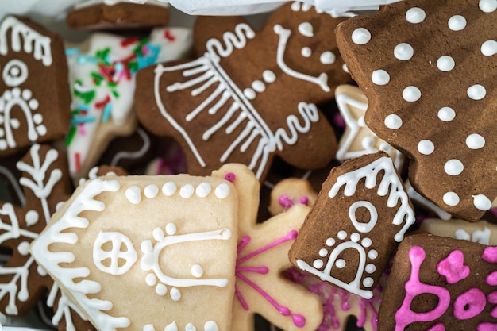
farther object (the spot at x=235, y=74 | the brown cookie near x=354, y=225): The spot at x=235, y=74
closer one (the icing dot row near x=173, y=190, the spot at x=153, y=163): The icing dot row near x=173, y=190
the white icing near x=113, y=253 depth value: 0.311 m
